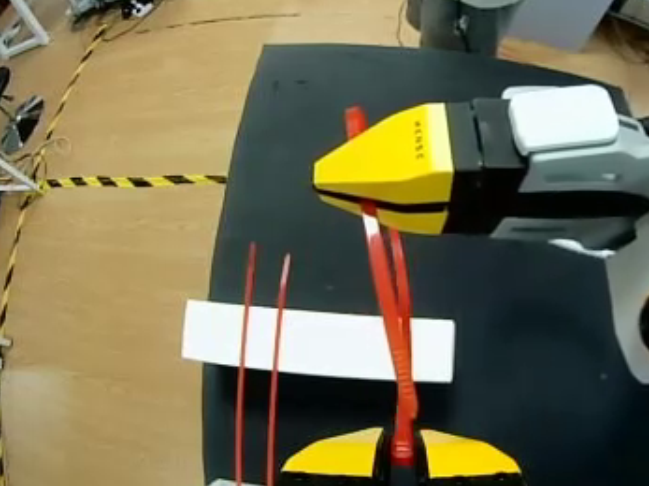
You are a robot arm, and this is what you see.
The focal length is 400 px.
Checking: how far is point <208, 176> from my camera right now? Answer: roughly 1461 mm
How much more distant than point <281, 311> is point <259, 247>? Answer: roughly 140 mm
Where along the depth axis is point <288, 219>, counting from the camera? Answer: roughly 539 mm
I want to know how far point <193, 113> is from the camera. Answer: roughly 1566 mm
